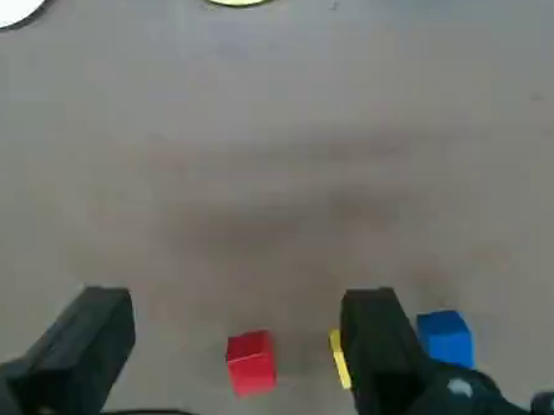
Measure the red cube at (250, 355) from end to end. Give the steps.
True span ≈ 6.9 cm
Endpoints: (247, 332), (255, 393)
Span in the image = sqrt((255 - 247)^2 + (393 - 332)^2) = 62 px
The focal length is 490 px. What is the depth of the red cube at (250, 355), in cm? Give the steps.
Distance = focal length * true span / span in the image = 490 * 6.9 / 62 = 54.5 cm
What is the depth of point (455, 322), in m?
0.57
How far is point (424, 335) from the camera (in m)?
0.57
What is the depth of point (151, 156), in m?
0.56
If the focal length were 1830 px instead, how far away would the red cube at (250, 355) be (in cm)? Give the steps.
Distance = focal length * true span / span in the image = 1830 * 6.9 / 62 = 203.7 cm
